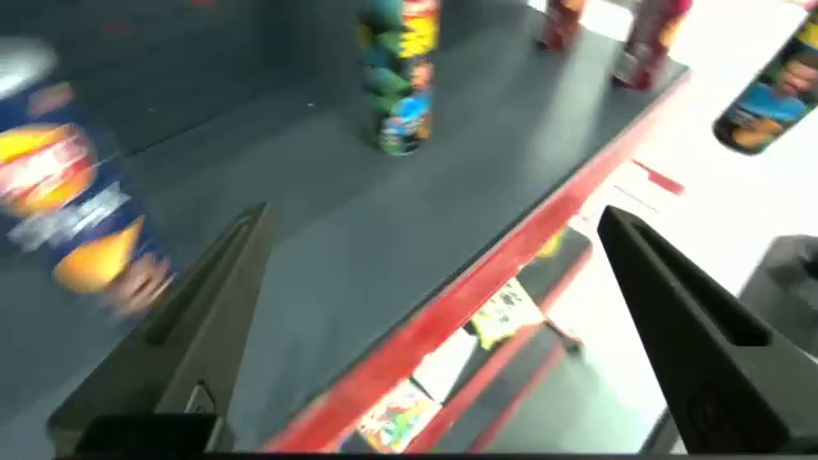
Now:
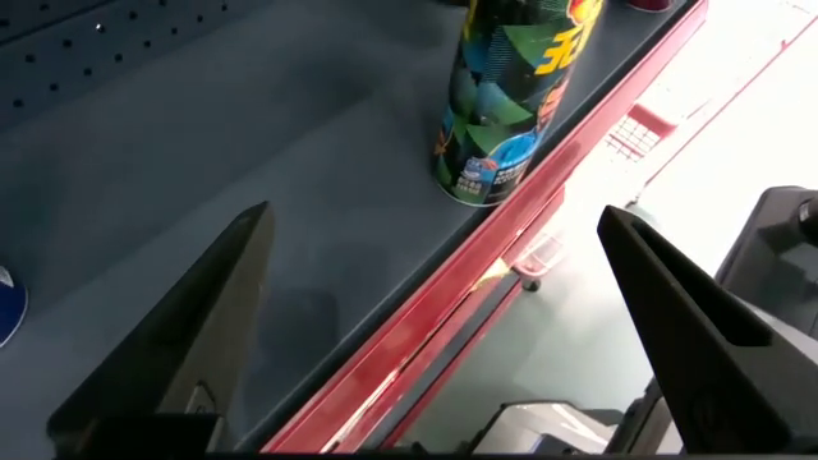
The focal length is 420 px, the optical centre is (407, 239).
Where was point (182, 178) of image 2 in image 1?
[291, 212]
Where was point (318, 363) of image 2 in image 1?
[385, 330]
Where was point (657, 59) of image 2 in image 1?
[649, 128]
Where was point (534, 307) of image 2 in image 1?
[579, 370]
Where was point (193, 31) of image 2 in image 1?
[298, 119]
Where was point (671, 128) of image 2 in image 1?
[680, 187]
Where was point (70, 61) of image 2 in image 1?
[223, 140]
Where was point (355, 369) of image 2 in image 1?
[410, 337]
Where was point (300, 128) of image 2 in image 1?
[372, 180]
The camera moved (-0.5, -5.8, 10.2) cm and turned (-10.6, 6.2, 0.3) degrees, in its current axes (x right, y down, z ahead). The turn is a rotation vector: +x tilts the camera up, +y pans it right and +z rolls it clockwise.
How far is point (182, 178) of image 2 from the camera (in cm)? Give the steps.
Same point in image 1: (291, 212)
Lens distortion: small
Corrected for the turn = (291, 212) rotated by (10.6, -6.2, -0.3) degrees = (235, 130)
Parallax in x = 235 - 182 = 53 px
Pixels from centre = 235 - 407 = -172 px
Depth = (focal length * move right - pixels from centre * move ahead) / parallax = (420 * (-0.5) - (-172) * 10.2) / 53 = (-210 - (-1754.4)) / 53 = 1544.4 / 53 = 29.1 cm
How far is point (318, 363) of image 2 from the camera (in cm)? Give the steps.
Same point in image 1: (385, 330)
Lens distortion: small
Corrected for the turn = (385, 330) rotated by (10.6, -6.2, -0.3) degrees = (340, 252)
Parallax in y = 252 - 363 = -111 px
Pixels from centre = 252 - 239 = 13 px
Depth = (focal length * move down - pixels from centre * move ahead) / parallax = (420 * (-5.8) - 13 * 10.2) / (-111) = (-2436 - 132.6) / (-111) = -2568.6 / (-111) = 23.1 cm
